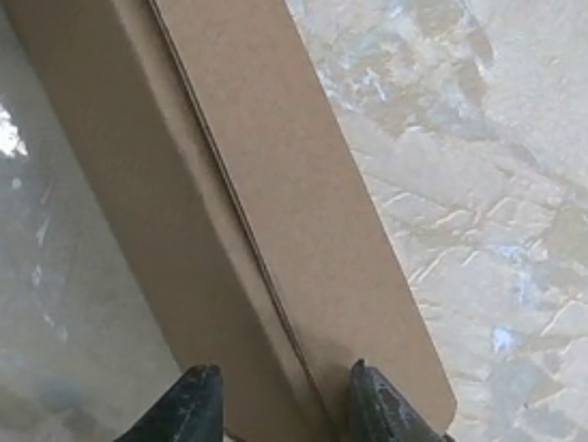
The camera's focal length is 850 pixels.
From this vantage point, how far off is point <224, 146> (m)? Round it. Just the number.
0.14

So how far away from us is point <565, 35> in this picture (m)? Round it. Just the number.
0.28

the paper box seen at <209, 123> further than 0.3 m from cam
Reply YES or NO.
NO

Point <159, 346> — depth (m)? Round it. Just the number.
0.22

